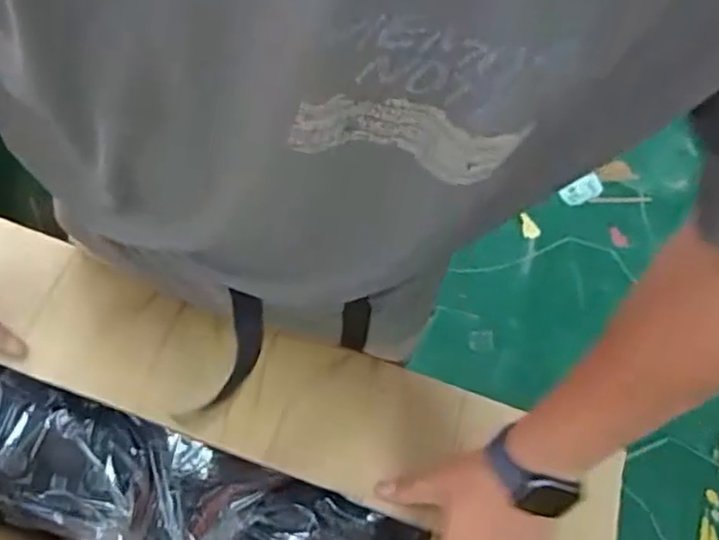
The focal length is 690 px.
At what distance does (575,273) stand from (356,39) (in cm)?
144.5

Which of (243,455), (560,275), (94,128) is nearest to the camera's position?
(94,128)

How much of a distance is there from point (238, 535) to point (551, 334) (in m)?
1.01

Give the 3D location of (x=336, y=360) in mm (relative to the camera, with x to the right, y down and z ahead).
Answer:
(-27, 95, 701)

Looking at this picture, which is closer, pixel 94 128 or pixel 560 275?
pixel 94 128

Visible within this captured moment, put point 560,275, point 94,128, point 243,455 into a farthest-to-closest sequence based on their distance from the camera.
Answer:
point 560,275 → point 243,455 → point 94,128

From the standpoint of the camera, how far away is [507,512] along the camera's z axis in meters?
0.56

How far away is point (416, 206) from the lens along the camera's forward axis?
324mm

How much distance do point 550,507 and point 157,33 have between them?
45.3cm

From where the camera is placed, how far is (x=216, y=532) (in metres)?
0.67

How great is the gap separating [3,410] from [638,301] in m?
0.56

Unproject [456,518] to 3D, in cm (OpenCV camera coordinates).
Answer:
(7.8, 20.9, 57.2)

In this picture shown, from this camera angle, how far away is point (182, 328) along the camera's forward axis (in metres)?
0.68

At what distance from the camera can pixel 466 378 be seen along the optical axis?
1506mm

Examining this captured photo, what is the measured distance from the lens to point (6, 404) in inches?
24.77

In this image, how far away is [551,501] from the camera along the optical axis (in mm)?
546

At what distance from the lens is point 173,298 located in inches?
27.25

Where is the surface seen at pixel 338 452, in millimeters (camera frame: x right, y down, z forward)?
(-21, 173, 636)

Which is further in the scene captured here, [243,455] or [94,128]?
[243,455]

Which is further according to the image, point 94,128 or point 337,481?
point 337,481

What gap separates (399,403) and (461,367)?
2.822ft

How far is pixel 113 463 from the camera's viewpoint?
643 millimetres

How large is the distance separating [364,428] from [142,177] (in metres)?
0.38
